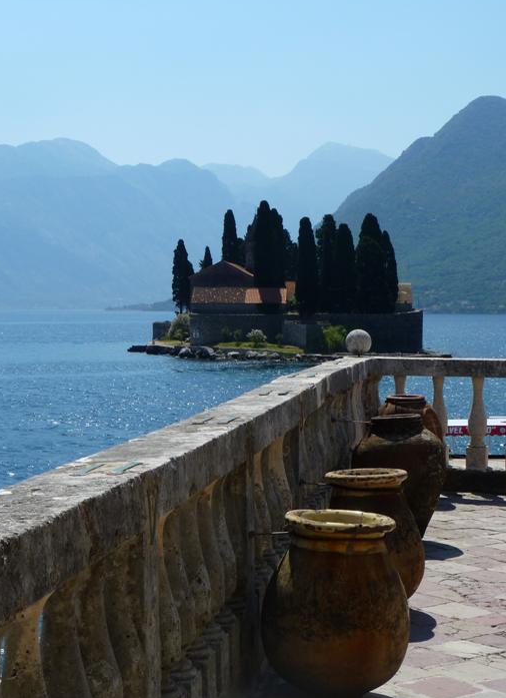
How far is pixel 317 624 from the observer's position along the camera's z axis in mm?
4077

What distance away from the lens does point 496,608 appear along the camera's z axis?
598 centimetres

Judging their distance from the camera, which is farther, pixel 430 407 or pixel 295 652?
pixel 430 407

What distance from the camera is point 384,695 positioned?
4622 millimetres

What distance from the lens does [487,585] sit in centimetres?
644

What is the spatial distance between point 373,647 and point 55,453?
4253cm

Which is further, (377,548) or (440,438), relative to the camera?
(440,438)

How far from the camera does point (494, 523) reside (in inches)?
331

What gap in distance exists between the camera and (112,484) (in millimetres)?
2993

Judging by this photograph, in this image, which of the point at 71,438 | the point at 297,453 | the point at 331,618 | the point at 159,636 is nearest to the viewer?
the point at 159,636

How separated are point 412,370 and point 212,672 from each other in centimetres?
626

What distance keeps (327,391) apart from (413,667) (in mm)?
2221

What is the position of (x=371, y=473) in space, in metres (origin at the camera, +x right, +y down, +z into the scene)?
(0.60, 0.62, 5.69)

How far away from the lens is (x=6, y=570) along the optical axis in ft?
7.39

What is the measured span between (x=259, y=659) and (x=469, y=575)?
2437 millimetres

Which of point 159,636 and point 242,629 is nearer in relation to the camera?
point 159,636

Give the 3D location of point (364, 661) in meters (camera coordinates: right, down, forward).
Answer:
(0.40, 1.13, 4.10)

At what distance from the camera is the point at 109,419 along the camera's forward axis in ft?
191

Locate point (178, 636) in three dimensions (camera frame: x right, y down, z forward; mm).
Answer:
(-232, 896, 3531)

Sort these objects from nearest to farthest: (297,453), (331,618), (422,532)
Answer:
(331,618), (297,453), (422,532)

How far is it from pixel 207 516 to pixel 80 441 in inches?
1828

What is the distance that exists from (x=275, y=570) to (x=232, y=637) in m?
0.68

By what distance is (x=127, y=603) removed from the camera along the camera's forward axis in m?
3.14
